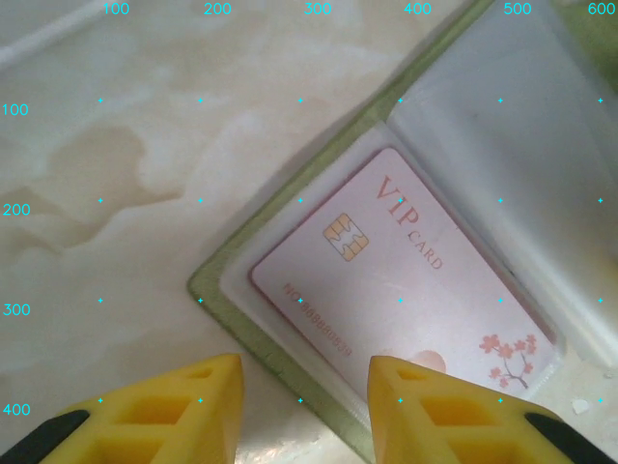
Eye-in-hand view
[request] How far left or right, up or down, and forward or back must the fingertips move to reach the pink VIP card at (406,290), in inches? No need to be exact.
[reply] 1 in right, 0 in up, 1 in forward
